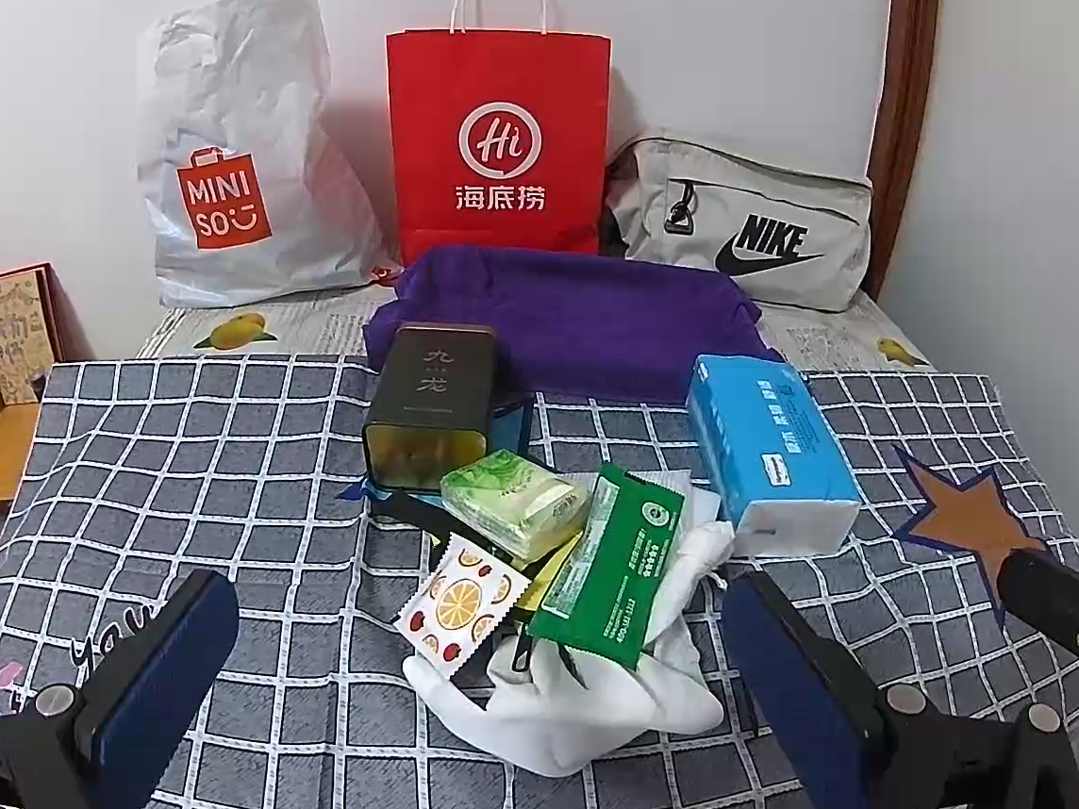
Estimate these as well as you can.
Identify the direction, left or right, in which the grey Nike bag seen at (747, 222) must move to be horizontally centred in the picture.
left
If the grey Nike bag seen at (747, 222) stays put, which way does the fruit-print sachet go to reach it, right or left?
right
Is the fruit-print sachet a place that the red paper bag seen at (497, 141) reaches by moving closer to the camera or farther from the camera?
closer
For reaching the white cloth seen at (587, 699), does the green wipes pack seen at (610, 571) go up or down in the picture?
down
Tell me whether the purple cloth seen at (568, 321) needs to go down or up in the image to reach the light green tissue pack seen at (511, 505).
down
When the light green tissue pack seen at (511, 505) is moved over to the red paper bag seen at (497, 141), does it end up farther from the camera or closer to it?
farther
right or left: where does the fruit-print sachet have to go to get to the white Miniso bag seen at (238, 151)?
left
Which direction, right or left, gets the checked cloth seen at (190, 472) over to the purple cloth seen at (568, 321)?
right
